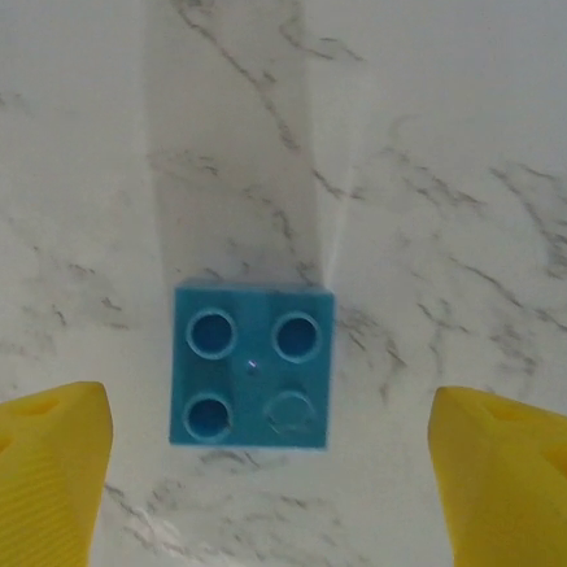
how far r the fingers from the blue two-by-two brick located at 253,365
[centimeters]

1

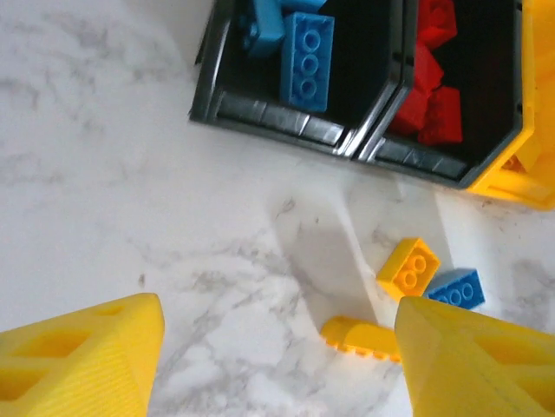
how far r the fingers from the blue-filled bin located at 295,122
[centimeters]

16

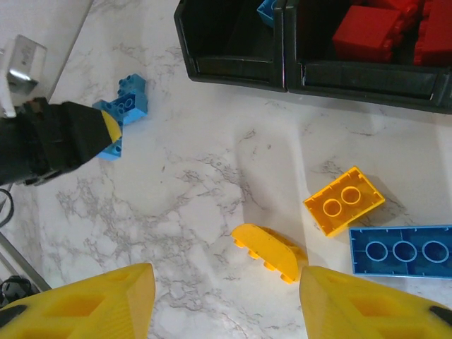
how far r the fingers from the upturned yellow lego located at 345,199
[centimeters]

14

